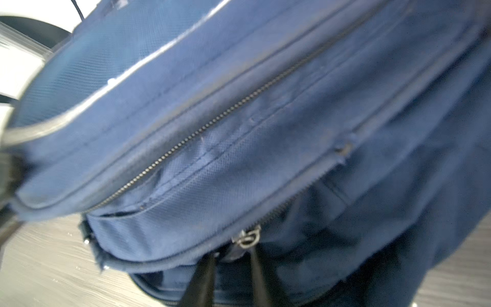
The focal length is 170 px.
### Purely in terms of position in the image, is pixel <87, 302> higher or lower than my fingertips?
Pixel <87, 302> is lower in the image.

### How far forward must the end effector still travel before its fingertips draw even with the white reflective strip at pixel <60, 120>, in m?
Estimated 0.023 m.

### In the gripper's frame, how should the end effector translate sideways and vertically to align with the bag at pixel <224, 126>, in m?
The sideways and vertical offset from the gripper's axis to the bag at pixel <224, 126> is 0.004 m to the left and 0.064 m up.

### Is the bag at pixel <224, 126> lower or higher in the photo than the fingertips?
In the photo, the bag at pixel <224, 126> appears higher than the fingertips.

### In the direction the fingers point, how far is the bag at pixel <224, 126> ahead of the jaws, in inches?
About 0.4 in.

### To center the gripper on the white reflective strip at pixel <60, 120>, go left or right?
Pretty sure it's left.

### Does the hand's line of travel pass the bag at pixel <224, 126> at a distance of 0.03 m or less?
no

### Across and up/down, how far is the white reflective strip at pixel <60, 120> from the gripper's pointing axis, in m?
You'd move 0.087 m to the left and 0.063 m up.

